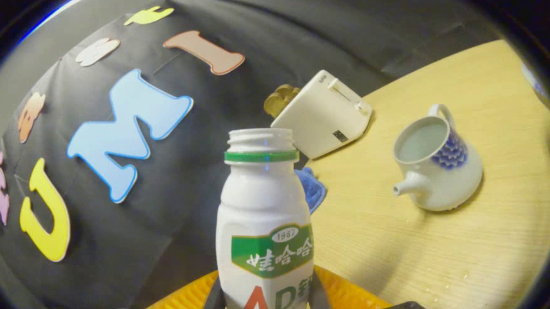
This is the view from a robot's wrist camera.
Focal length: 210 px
* **estimated depth of the blue cloth at pixel (311, 185) (cm):** 40.7
* **farther item, point (362, 235) vs the white toaster at pixel (323, 113):** white toaster at pixel (323, 113)
* **closest to lens, point (135, 244) or the white bottle at pixel (264, 242):** white bottle at pixel (264, 242)
* **point (142, 51) depth (cm):** 50.5
